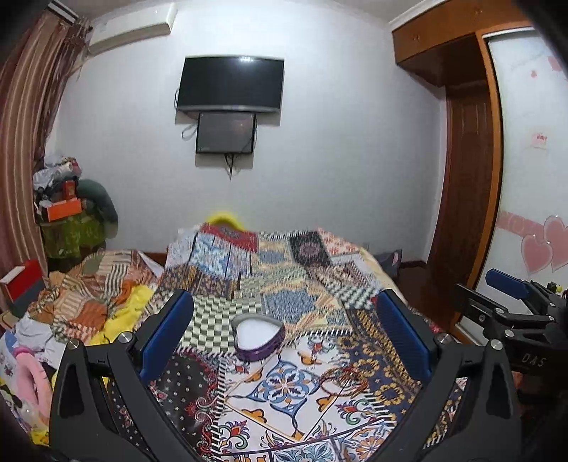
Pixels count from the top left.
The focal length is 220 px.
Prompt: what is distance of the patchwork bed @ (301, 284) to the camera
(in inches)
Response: 21.9

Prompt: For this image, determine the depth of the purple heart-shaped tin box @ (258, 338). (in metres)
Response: 0.356

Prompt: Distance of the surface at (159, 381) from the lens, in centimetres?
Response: 24.1

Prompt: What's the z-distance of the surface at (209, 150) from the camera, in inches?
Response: 52.8

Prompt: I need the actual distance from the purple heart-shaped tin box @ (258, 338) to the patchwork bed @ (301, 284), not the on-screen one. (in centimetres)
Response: 22.5

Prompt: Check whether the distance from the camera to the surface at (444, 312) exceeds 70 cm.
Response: Yes.

